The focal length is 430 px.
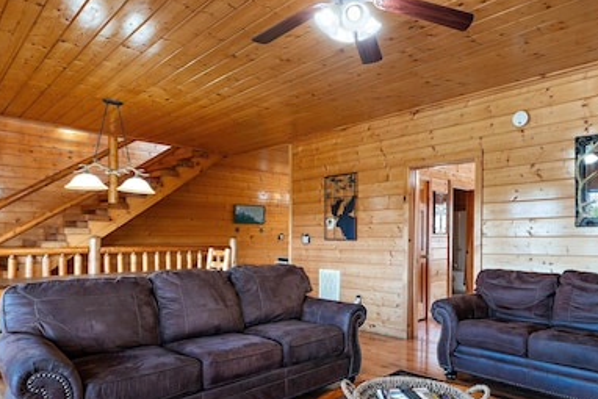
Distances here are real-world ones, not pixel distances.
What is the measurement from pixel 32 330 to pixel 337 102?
3.35 metres

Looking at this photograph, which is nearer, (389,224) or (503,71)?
(503,71)

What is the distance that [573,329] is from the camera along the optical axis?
9.58ft

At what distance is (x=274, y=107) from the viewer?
16.2 ft

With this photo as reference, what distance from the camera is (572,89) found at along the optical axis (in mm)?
3535

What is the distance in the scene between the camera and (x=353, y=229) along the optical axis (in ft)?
18.2

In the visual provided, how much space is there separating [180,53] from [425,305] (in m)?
4.34

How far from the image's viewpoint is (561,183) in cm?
356

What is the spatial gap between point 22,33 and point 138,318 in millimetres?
2242

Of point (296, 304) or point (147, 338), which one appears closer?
point (147, 338)

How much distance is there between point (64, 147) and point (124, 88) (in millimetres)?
3444

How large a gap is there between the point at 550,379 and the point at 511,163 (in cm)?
204

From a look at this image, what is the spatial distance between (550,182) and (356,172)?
2452 mm

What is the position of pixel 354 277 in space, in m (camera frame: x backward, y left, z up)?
(-5.52, -0.75, -1.03)

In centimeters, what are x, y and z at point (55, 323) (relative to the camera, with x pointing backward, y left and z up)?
(-259, 133, -71)

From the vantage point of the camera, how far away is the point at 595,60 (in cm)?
330

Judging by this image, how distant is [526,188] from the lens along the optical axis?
149 inches

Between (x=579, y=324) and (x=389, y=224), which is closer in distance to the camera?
(x=579, y=324)

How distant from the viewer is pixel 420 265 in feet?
17.6

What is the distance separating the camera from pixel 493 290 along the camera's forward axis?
3.52 meters

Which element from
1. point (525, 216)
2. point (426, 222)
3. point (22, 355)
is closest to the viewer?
point (22, 355)

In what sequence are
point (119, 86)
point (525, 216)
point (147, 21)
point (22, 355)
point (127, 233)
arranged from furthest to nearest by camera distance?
point (127, 233), point (119, 86), point (525, 216), point (147, 21), point (22, 355)

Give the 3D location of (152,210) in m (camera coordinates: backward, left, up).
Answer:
(-8.16, 2.53, -0.23)
